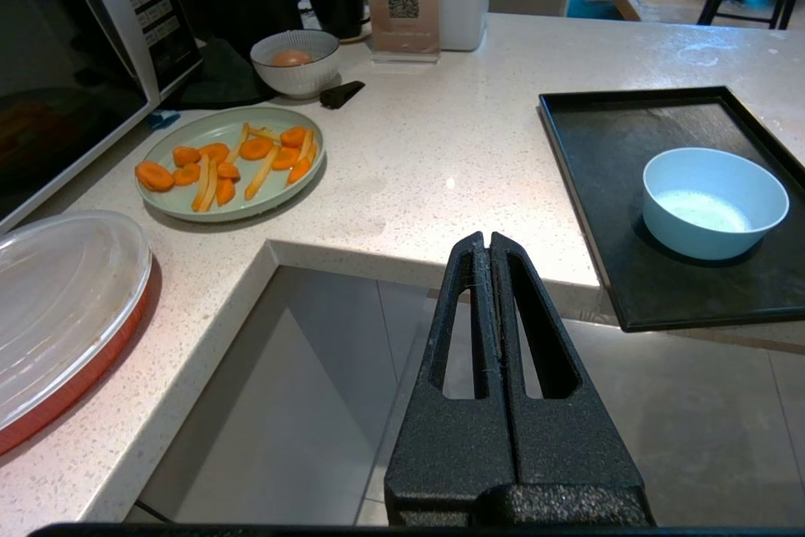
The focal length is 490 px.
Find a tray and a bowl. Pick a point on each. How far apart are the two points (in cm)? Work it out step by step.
Tray: at (593, 148), depth ≈ 54.7 cm
Bowl: at (715, 201), depth ≈ 47.4 cm
Difference across the image ≈ 12.1 cm
Depth difference = 54.7 - 47.4 = 7.3 cm
Straight-line distance = √(difference across the image² + depth difference²) = √(12.1² + 7.3²) = 14.1 cm
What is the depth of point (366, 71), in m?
0.69
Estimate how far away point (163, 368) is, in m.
0.37
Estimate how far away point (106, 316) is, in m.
0.35
